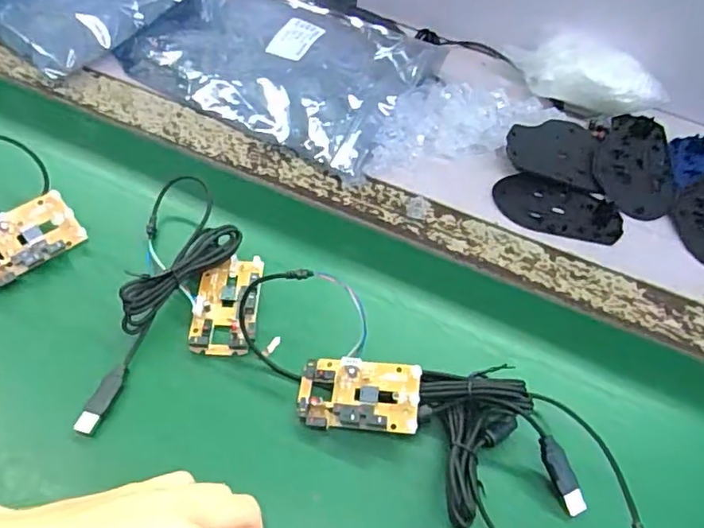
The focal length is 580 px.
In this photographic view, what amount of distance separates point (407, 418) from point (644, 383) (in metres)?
0.187

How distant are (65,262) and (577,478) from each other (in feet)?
1.288

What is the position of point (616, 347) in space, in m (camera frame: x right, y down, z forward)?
(0.199, 0.063, 0.437)

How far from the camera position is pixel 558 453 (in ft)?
1.204

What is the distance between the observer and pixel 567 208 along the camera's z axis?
51.2cm

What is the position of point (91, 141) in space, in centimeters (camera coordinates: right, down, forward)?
(-23.4, -10.9, 51.9)

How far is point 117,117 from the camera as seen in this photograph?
53.7 centimetres

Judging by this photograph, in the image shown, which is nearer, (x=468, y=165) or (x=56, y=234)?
(x=56, y=234)

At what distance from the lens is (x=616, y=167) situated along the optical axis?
1.766ft

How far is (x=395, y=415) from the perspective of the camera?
0.369 m

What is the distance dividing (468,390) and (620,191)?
0.270 m

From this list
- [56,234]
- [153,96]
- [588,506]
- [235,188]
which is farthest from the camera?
[153,96]

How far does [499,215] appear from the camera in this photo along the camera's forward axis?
506mm

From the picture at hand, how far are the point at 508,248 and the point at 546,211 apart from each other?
6.3 cm

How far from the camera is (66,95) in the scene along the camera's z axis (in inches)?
21.57

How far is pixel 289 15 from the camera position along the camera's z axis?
0.584 metres

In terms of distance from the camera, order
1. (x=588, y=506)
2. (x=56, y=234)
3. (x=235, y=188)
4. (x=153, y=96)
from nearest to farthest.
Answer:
(x=588, y=506), (x=56, y=234), (x=235, y=188), (x=153, y=96)

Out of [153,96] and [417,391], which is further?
[153,96]

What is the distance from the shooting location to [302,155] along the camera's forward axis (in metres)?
0.516

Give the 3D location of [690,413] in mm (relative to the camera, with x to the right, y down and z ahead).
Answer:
(240, 106, 412)

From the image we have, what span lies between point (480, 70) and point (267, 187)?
1.017 feet

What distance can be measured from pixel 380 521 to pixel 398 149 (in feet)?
1.043
